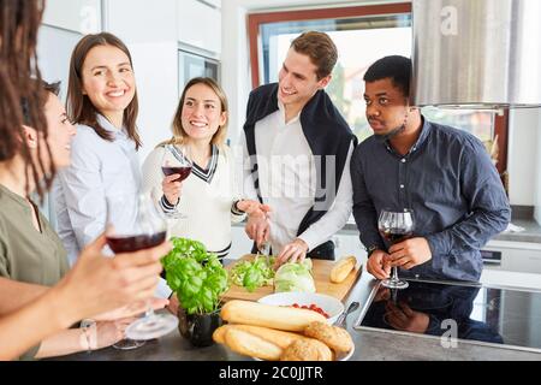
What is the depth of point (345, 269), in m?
1.615
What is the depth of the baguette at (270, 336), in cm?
99.9
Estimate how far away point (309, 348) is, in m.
0.936
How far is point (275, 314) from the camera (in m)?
1.040
